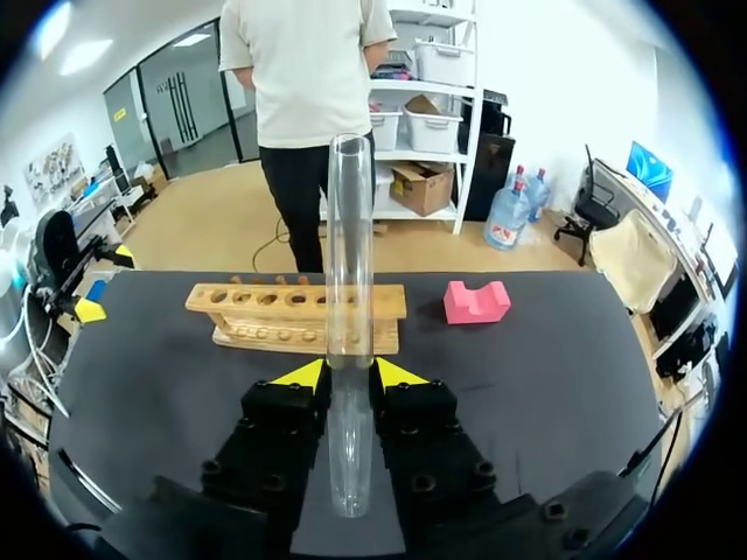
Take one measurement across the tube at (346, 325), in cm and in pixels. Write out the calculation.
Real size ≈ 2.0 cm
Edge pixels: (327, 326), (372, 325)
Size in pixels = sqrt((372 - 327)^2 + (326 - 325)^2) = 45 px
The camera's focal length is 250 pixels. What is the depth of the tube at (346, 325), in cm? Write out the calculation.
Distance from the camera = focal length * real size / size in pixels = 250 * 2.0 / 45 = 11.1 cm
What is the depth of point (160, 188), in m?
2.684
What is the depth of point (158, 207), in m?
2.356
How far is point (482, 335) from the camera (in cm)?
28.5
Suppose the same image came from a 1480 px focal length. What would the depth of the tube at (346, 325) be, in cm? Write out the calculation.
Distance from the camera = focal length * real size / size in pixels = 1480 * 2.0 / 45 = 65.8 cm
